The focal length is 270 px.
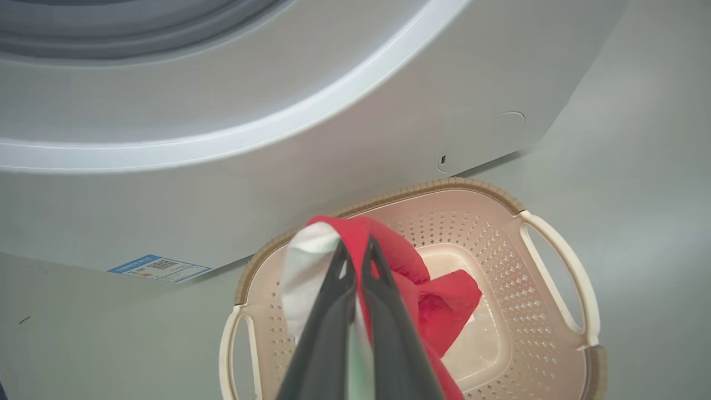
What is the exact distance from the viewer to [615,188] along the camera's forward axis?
42.5cm

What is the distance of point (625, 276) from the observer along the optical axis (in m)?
0.375

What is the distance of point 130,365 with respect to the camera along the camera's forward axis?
344mm

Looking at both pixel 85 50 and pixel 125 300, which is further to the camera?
pixel 125 300

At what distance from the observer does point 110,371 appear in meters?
0.341

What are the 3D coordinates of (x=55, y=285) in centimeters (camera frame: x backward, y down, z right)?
(-37.8, 10.1, -44.3)

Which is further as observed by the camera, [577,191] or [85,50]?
[577,191]

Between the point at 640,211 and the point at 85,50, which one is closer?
the point at 85,50

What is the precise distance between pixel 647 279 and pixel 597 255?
0.075m

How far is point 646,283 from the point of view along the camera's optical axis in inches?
14.57

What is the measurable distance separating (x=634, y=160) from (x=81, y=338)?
90.3 cm

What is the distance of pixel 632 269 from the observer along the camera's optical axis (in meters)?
0.378

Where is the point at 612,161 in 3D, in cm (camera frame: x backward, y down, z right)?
(-44.2, -9.3, 43.6)

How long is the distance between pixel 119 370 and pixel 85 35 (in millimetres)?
393

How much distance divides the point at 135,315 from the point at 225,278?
0.137 metres

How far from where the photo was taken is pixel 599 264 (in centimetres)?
38.3

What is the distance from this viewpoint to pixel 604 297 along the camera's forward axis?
1.201 ft

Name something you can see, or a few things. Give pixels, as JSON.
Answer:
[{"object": "blue label sticker", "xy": [158, 268]}]
